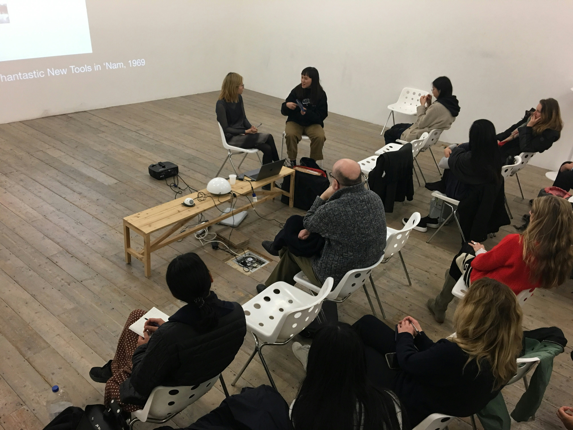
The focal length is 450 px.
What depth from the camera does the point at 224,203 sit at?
4.56 meters

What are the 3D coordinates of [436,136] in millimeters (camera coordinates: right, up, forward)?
(1724, 902, 5223)

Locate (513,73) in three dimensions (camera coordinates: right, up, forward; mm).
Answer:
(3103, 1936, 6191)

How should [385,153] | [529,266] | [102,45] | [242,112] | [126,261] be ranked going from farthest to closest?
[102,45]
[242,112]
[385,153]
[126,261]
[529,266]

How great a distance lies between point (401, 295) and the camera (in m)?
3.60

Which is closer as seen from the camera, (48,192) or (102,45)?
(48,192)

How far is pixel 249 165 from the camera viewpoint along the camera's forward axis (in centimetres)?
570

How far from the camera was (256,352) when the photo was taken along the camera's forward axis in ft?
8.73

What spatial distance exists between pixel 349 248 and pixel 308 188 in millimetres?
1980

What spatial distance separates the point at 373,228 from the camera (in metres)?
2.71

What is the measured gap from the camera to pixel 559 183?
4648 millimetres

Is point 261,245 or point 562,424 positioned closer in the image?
point 562,424

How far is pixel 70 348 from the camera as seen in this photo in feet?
9.25

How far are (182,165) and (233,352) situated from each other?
373cm

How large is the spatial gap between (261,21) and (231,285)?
6.42m

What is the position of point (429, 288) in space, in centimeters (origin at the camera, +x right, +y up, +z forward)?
(117, -60, 371)

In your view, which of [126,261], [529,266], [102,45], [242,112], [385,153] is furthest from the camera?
[102,45]

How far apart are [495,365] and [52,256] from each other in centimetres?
327

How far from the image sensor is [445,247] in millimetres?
4336

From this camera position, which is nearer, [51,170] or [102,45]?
[51,170]

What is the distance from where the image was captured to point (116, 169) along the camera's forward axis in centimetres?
522

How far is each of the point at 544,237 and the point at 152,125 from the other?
5575 mm

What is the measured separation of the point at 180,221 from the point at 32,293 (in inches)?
45.4
